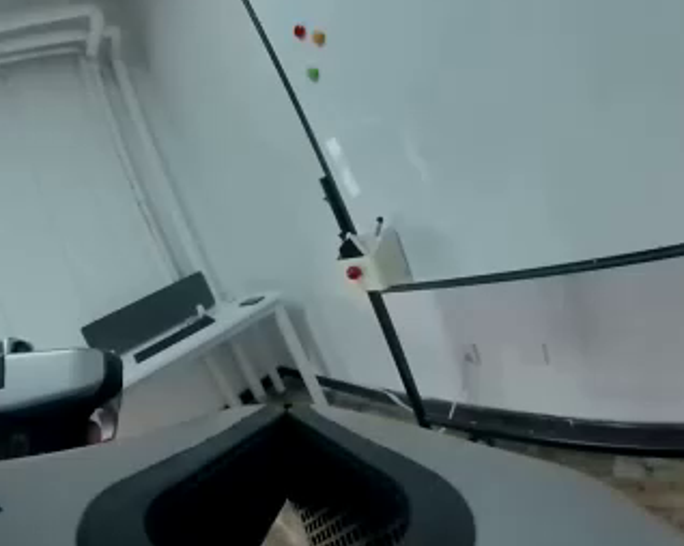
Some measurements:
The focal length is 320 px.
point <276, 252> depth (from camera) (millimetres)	1743
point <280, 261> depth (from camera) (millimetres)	1759
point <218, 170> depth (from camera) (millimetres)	1766
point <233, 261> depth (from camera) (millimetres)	2117
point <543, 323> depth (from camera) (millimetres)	958
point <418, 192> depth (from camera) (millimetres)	640
